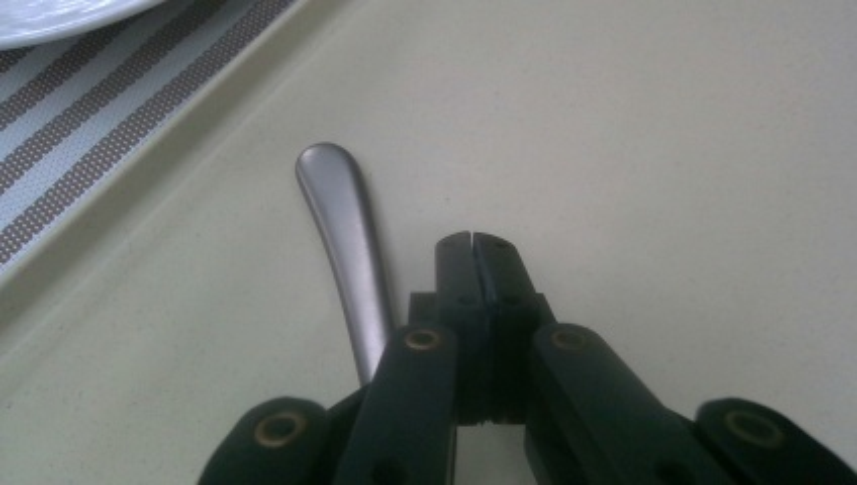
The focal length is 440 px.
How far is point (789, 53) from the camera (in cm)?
14.8
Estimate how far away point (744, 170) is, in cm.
13.4
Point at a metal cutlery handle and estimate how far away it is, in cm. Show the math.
Position in the image: (346, 231)
Edges: (333, 266), (379, 252)
Apparent size = √((379 - 333)² + (266 - 252)²) = 48 px
Physical size ≈ 1.4 cm
Depth = focal length · physical size / apparent size = 440 · 1.4 / 48 = 12.8 cm
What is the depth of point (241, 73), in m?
0.14
